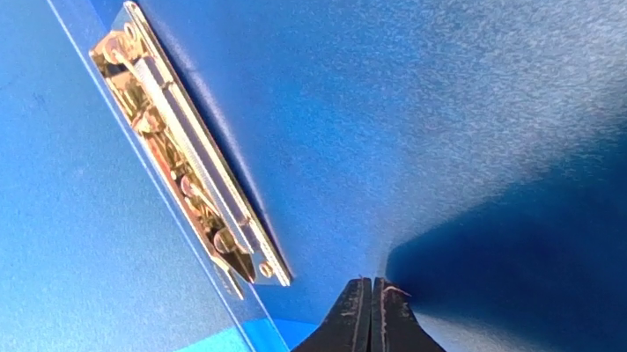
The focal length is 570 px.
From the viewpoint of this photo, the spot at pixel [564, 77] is 8.3 centimetres away.
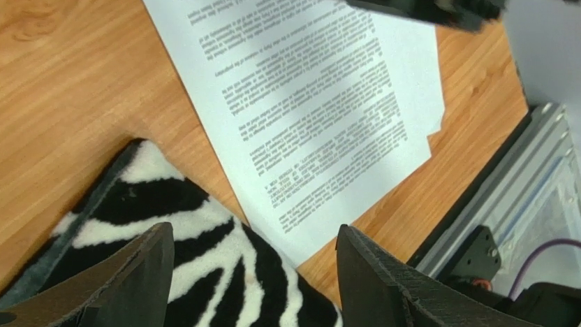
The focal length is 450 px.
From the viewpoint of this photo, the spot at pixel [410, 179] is 45.8 centimetres away.
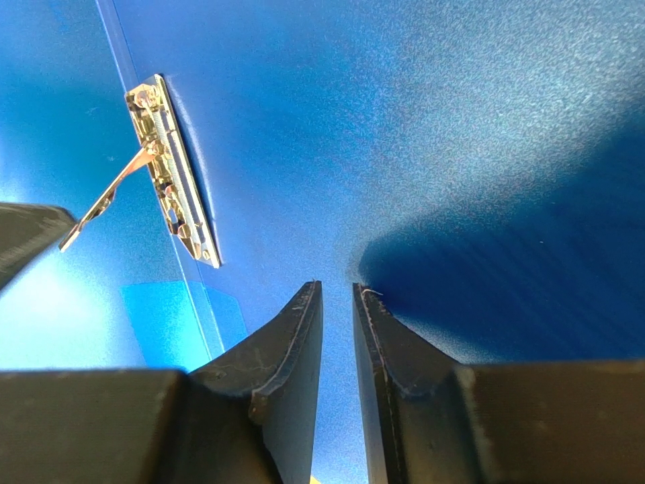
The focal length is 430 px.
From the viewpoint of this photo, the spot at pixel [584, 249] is 8.8 centimetres away.
